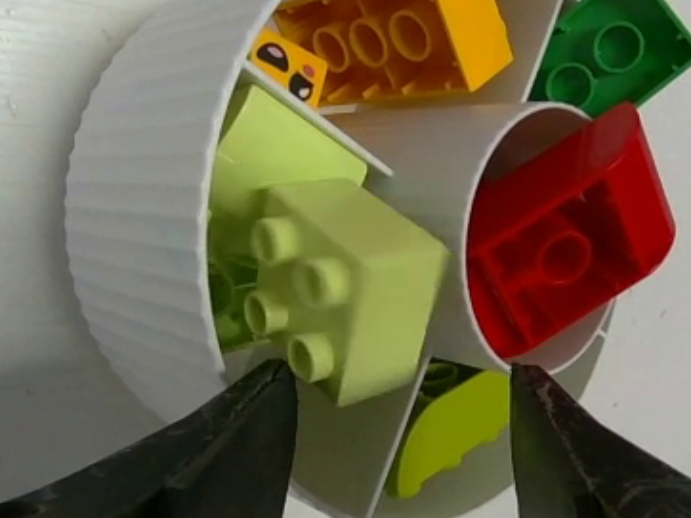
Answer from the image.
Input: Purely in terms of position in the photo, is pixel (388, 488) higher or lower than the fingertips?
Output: Lower
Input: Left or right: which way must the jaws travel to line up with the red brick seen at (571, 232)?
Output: Right
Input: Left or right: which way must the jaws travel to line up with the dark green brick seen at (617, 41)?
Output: Right
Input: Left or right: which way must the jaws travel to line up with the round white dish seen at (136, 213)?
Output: Left
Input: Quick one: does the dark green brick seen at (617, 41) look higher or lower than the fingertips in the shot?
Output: Higher
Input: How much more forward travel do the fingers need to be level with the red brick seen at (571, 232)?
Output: 3.1 centimetres
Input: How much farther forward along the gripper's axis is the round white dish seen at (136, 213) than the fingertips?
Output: 2.7 centimetres
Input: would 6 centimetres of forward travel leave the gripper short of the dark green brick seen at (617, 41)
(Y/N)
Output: Y
